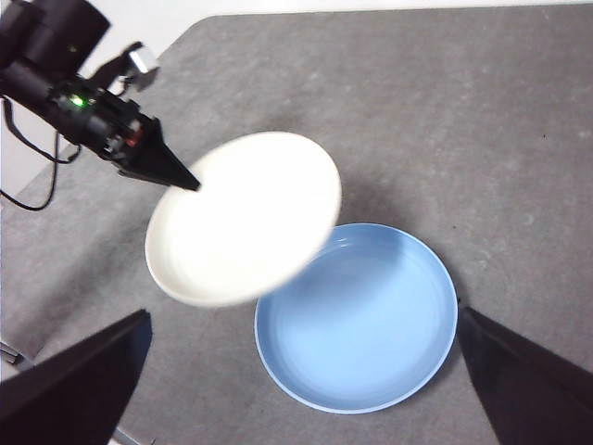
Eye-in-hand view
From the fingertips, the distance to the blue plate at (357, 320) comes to 31 cm.
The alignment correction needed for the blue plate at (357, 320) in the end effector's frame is 5 cm to the right and 17 cm down.
